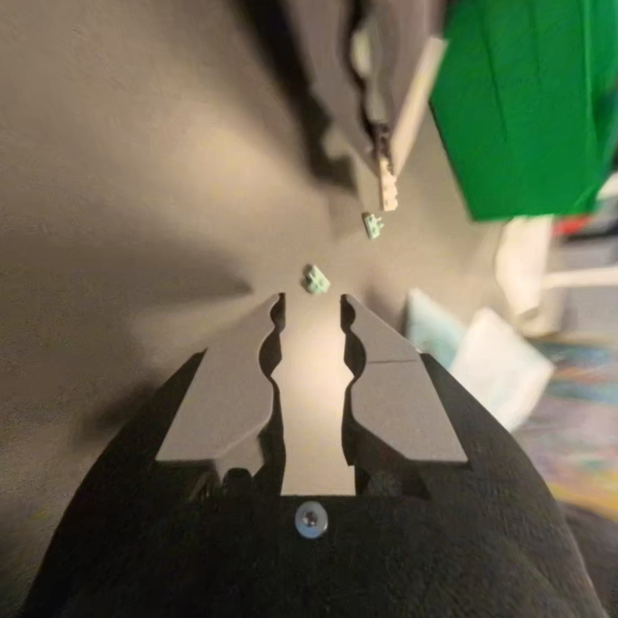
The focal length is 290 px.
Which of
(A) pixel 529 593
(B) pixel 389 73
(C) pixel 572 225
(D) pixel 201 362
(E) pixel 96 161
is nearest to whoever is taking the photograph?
(A) pixel 529 593

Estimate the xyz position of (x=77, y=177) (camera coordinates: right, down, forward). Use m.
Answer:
(-0.085, -0.048, 0.109)

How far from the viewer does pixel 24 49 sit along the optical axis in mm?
99

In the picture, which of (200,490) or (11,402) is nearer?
(200,490)

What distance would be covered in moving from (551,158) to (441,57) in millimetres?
118

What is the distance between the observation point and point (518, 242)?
42.5cm

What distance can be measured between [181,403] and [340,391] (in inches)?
5.53

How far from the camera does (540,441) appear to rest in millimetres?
332

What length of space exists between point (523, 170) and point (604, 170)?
0.105 meters

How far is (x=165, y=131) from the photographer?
0.417 ft

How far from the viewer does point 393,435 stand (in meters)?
0.067

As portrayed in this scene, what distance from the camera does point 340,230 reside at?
0.197 m

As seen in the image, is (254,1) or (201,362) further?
(254,1)

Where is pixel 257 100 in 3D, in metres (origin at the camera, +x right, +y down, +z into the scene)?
(-0.027, -0.107, 0.153)

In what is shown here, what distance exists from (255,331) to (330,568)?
0.074 meters

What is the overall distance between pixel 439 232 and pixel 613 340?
0.259 m

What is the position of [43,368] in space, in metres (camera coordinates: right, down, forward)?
(-0.097, 0.022, 0.104)

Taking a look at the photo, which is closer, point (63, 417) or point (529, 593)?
point (529, 593)

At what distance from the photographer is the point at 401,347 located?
3.78 inches

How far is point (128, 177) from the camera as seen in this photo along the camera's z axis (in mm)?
119

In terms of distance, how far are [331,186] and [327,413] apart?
0.499 ft

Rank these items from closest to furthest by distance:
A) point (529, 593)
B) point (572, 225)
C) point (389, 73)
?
point (529, 593) < point (389, 73) < point (572, 225)

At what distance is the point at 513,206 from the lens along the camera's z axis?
28.4 centimetres
